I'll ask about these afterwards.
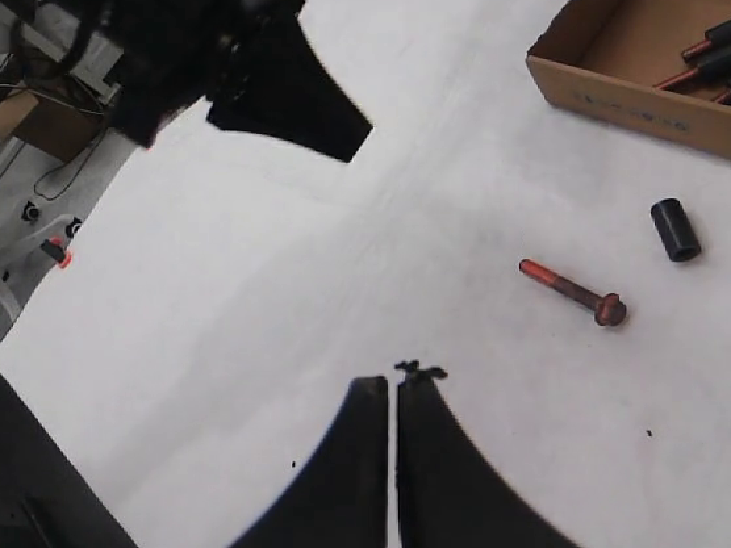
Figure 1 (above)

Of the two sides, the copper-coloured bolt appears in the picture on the right.
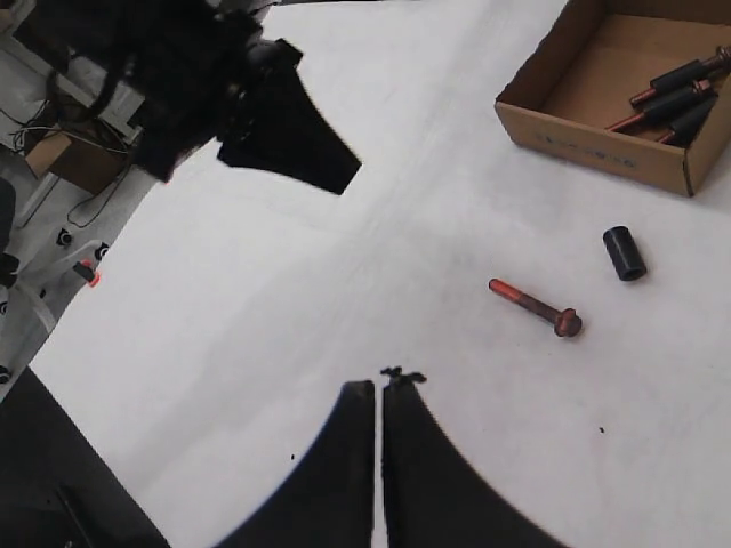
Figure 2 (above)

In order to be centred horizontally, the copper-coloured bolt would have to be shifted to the left.
